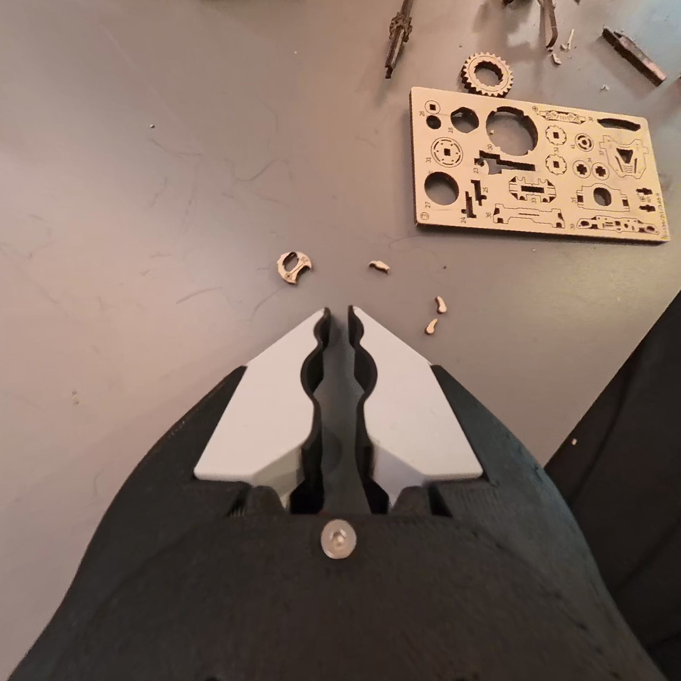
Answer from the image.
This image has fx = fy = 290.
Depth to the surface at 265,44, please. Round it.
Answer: Roughly 18 cm.
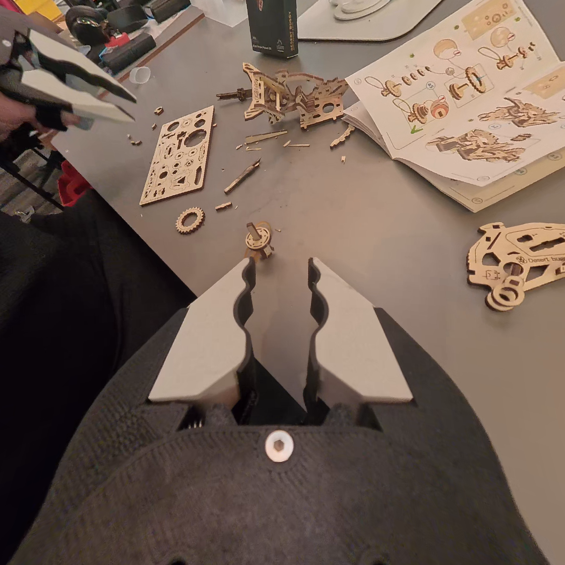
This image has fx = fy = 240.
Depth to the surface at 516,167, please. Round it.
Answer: Roughly 15 cm.
